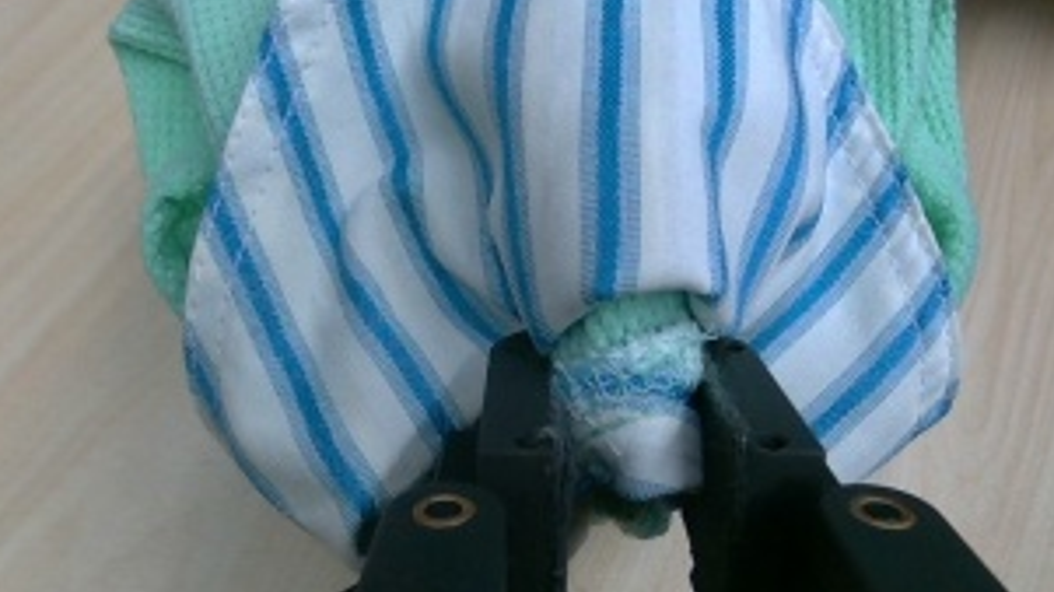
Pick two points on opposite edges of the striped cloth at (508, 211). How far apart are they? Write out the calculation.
True span ≈ 9.7 cm
Opposite edges: (193, 260), (895, 153)
Apparent span = √((895 - 193)² + (260 - 153)²) = 710 px
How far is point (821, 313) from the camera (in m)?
0.10
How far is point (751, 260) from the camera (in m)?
0.09
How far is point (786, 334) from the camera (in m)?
0.10
